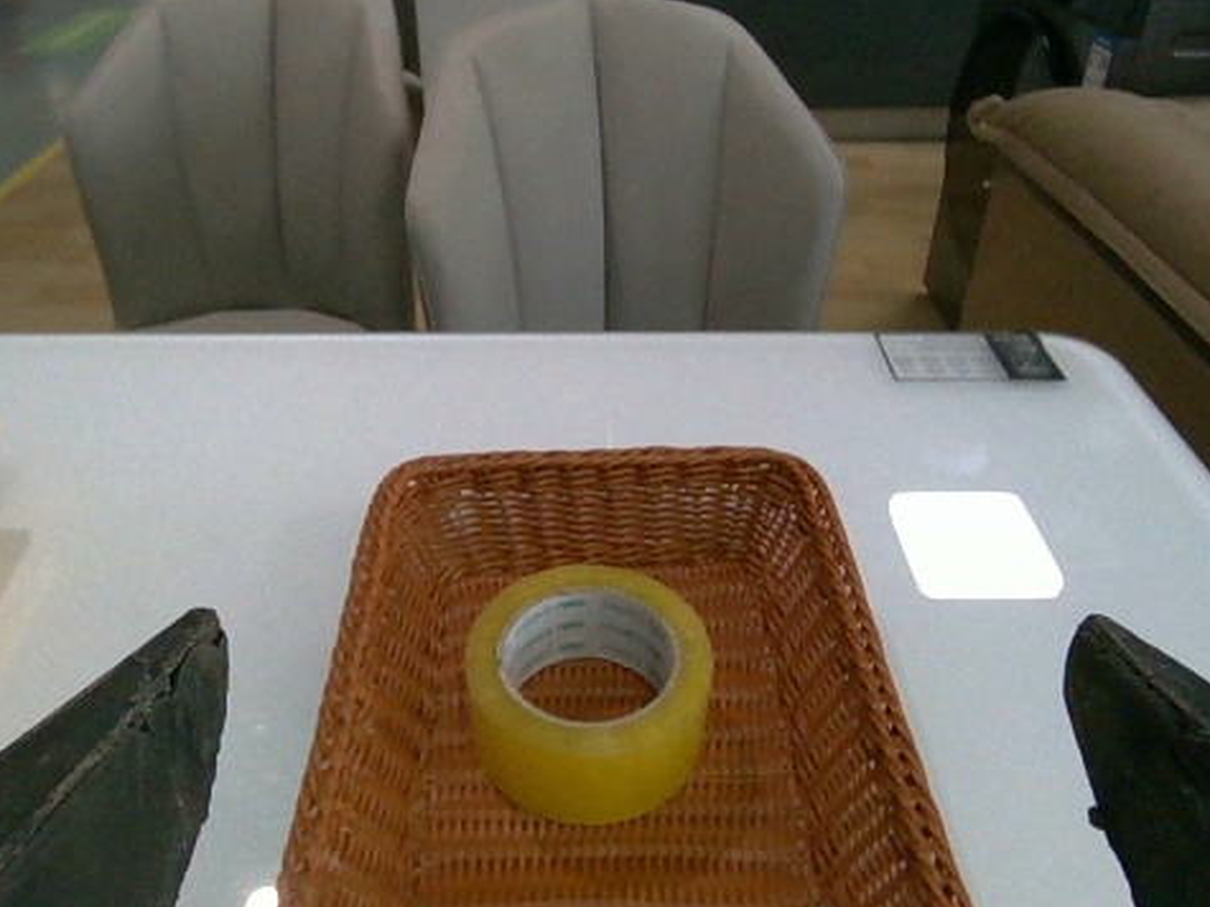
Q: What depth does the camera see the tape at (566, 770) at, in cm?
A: 42.0 centimetres.
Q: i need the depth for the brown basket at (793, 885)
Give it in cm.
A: 42.1 centimetres.
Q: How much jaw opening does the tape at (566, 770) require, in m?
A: 0.104 metres.
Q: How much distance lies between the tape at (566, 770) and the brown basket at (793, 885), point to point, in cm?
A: 10.6 centimetres.
